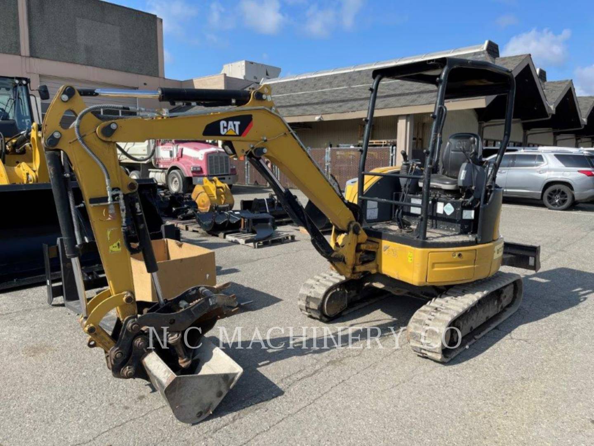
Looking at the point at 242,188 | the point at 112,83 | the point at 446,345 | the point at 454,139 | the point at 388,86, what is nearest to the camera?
the point at 446,345

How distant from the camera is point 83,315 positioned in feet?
10.6

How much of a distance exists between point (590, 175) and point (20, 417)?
16071 millimetres

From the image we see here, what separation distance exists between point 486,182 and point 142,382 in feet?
12.4

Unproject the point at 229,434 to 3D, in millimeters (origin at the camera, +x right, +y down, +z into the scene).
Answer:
(-454, 1414, 3016)

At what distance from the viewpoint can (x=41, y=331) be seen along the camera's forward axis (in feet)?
15.1

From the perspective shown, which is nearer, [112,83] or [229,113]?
[229,113]

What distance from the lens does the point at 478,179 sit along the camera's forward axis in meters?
4.61

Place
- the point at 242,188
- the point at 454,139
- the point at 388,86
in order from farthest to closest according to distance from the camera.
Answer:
the point at 242,188, the point at 388,86, the point at 454,139

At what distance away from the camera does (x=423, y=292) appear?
512cm

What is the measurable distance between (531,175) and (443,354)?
43.2 ft

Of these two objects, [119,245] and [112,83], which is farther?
[112,83]

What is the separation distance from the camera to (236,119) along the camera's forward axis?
3652mm

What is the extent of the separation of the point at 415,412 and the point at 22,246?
5519 mm

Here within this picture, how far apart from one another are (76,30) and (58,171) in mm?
27136

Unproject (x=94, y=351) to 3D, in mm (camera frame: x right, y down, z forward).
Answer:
(-1871, 1188, 4168)

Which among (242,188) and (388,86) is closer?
(388,86)

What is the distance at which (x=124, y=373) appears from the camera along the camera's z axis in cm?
317

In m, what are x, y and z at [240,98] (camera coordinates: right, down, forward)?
(-0.46, -1.01, 3.68)

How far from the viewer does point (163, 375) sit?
3.04 meters

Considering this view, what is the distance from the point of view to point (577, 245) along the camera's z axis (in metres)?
9.35

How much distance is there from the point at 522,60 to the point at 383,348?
16520 millimetres

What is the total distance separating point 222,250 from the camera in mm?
8383
